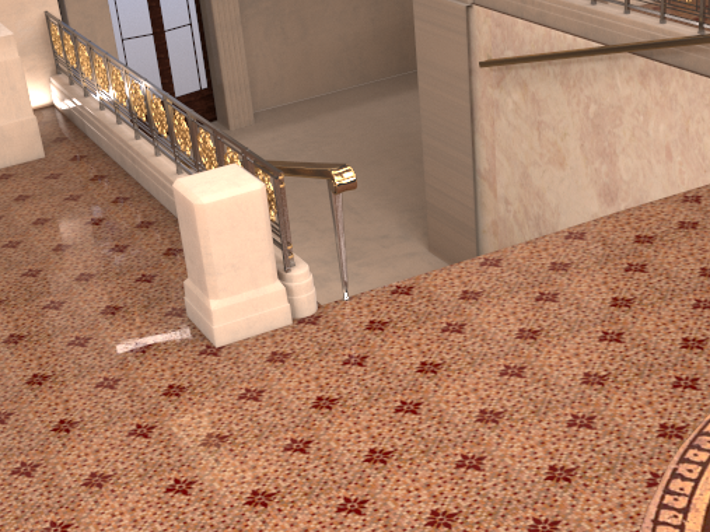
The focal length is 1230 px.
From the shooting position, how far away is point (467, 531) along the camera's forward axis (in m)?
4.84

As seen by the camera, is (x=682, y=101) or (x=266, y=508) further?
(x=682, y=101)

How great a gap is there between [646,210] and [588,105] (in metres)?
3.69

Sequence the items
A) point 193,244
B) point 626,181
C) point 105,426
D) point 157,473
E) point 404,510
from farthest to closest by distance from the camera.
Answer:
1. point 626,181
2. point 193,244
3. point 105,426
4. point 157,473
5. point 404,510

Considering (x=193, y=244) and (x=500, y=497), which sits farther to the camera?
(x=193, y=244)

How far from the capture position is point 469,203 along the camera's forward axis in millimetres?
13188

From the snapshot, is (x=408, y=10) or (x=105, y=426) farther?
(x=408, y=10)

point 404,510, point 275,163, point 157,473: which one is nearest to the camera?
point 404,510

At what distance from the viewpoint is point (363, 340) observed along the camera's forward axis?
633 centimetres

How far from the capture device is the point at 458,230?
13.6 m

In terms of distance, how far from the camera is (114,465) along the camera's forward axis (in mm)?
5476

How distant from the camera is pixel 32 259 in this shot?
769 cm

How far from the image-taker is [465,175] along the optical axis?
13113 mm

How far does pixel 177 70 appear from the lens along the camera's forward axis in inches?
738

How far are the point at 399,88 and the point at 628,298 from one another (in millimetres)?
13880

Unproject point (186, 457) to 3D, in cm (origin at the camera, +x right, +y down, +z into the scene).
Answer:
(-76, 86, 549)

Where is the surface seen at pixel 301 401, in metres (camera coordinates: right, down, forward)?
(-0.25, 0.64, 5.85)

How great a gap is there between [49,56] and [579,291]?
5.81 m

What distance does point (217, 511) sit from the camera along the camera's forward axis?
5.09 metres

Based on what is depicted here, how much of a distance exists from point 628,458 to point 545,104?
22.3 feet

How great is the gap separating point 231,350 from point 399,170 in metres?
10.6

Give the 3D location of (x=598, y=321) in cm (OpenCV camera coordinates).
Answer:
(122, 28, 630)

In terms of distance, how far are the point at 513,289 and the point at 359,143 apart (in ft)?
37.4
